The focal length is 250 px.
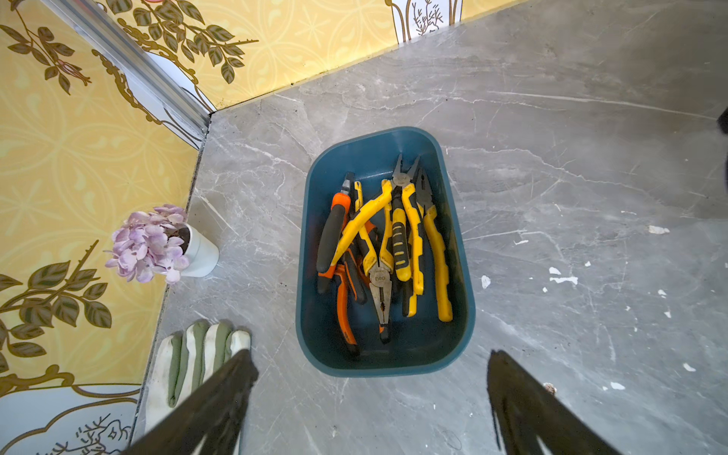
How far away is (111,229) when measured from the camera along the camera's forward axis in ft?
1.31

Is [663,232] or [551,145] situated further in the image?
[551,145]

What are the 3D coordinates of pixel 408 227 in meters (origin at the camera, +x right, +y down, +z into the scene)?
(0.047, 0.007, 0.284)

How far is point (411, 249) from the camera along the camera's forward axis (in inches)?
10.58

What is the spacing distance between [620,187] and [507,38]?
0.28 meters

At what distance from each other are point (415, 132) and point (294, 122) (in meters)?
0.27

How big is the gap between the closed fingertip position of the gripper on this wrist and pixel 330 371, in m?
0.14

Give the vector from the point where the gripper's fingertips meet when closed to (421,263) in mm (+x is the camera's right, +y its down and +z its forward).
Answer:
(53, -12, 147)

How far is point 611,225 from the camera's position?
10.18 inches

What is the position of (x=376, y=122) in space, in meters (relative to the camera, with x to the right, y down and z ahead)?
(0.017, -0.148, 0.413)

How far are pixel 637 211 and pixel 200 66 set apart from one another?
2.348 feet

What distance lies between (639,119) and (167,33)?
72.4cm

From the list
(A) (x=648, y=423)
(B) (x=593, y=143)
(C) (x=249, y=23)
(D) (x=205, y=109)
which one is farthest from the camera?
(D) (x=205, y=109)

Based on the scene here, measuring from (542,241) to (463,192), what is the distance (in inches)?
3.90

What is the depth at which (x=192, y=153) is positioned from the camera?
559mm

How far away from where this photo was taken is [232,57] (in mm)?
500

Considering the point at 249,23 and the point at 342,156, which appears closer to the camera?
the point at 342,156

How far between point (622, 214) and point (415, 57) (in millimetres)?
370

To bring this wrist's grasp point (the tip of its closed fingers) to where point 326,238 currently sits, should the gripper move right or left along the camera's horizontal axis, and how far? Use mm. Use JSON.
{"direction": "left", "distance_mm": 40}

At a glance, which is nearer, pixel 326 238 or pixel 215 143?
pixel 326 238

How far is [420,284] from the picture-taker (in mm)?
231

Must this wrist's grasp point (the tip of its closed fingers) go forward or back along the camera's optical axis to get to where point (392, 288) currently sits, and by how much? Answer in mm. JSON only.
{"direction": "forward", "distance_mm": 173}

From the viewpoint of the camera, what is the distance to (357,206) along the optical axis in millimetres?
315

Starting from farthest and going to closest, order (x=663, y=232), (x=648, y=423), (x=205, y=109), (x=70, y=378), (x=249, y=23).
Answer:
(x=205, y=109) → (x=249, y=23) → (x=70, y=378) → (x=663, y=232) → (x=648, y=423)

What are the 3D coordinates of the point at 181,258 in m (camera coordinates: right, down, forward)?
(-0.235, 0.046, 0.323)

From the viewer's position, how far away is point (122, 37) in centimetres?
44.3

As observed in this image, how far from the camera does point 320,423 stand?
26.3cm
